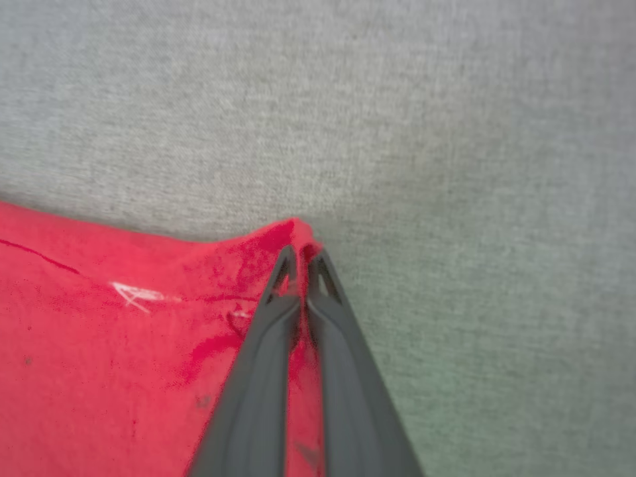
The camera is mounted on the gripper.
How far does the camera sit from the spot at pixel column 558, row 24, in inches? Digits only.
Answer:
4.3
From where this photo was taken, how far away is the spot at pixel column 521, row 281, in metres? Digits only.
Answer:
0.105
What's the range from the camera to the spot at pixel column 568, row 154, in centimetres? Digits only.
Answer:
10.6
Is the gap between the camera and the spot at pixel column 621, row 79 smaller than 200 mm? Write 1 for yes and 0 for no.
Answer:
1
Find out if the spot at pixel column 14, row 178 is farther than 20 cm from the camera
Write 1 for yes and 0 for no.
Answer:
0
